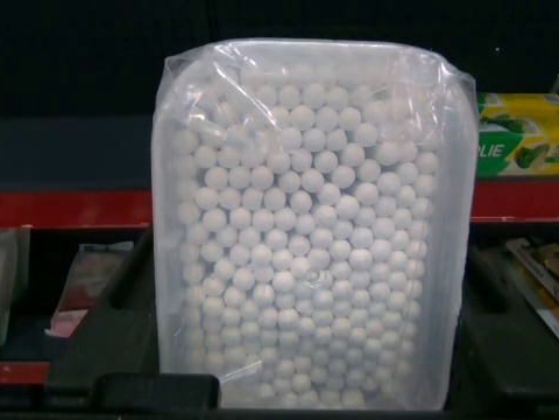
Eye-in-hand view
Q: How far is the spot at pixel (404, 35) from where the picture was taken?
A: roughly 58.5 centimeters
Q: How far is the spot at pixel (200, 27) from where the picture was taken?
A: roughly 56.9 centimeters
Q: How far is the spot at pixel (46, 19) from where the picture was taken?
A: roughly 55.6 centimeters
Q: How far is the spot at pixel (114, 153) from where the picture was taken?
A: roughly 41.0 centimeters
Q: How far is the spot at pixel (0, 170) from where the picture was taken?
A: roughly 39.0 centimeters
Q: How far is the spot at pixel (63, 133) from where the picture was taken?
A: roughly 44.6 centimeters
